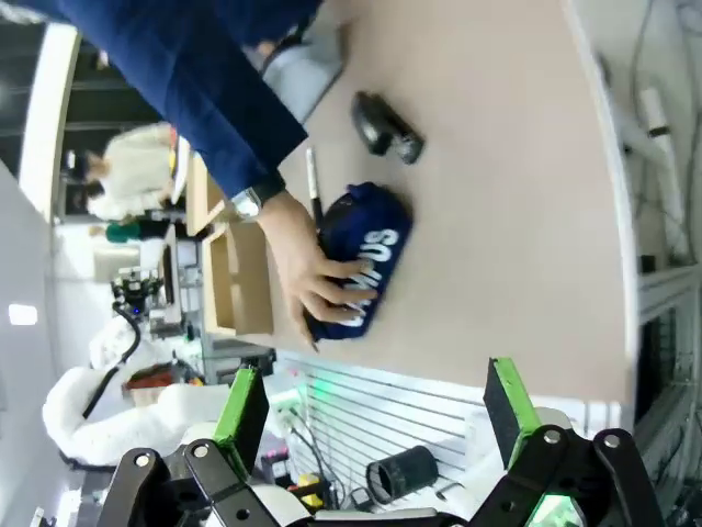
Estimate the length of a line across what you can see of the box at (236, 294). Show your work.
Actual size ≈ 23.8 cm
Endpoints: (232, 222), (239, 334)
Apparent size = √((239 − 232)² + (334 − 222)²) = 112 px
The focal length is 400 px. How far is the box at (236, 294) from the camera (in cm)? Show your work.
Distance = focal length × actual size ÷ apparent size = 400 × 23.8 ÷ 112 = 85.0 cm
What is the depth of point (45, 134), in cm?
397.7
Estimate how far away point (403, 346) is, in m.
0.470
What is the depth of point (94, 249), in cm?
514.9
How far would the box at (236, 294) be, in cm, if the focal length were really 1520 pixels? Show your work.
Distance = focal length × actual size ÷ apparent size = 1520 × 23.8 ÷ 112 = 323.0 cm
